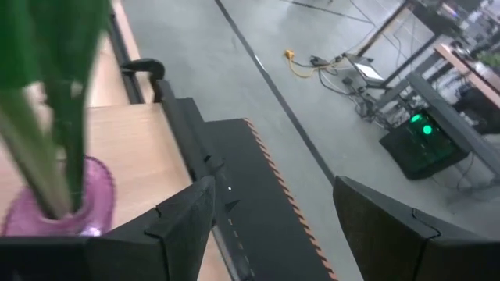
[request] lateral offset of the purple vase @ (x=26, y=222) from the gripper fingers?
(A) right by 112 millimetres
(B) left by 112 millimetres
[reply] (B) left by 112 millimetres
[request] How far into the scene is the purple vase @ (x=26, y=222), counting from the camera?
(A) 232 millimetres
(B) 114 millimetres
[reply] (B) 114 millimetres
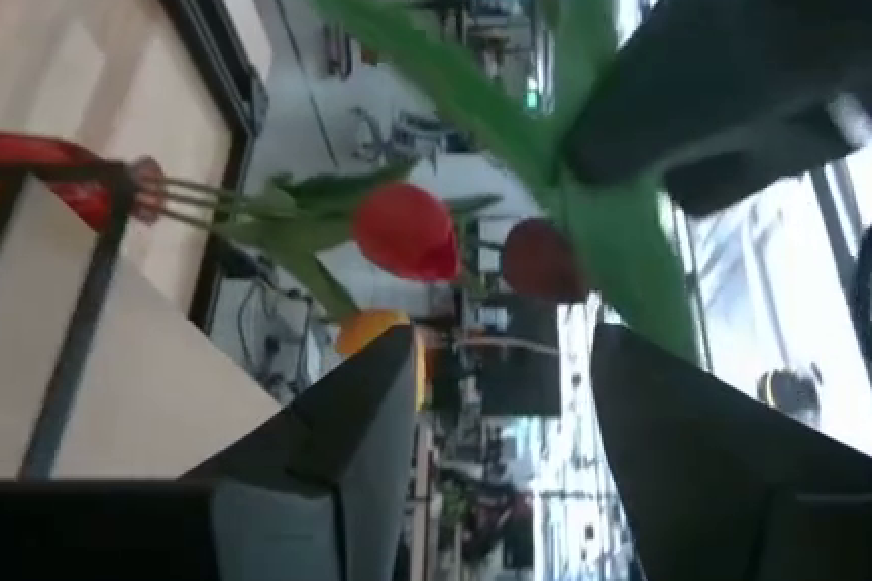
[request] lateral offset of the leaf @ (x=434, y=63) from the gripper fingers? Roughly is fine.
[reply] Left by 12 millimetres
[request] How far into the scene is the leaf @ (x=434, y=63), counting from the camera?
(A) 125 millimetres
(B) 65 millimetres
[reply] (A) 125 millimetres
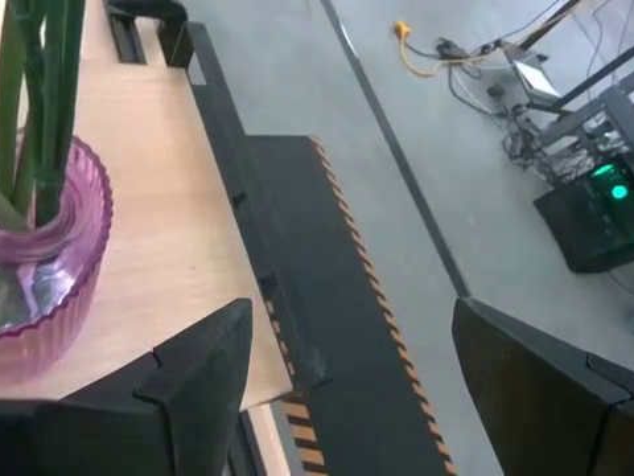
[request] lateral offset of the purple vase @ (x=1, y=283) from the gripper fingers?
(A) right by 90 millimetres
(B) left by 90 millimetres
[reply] (B) left by 90 millimetres
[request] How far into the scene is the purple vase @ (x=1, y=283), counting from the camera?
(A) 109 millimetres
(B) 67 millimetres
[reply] (A) 109 millimetres
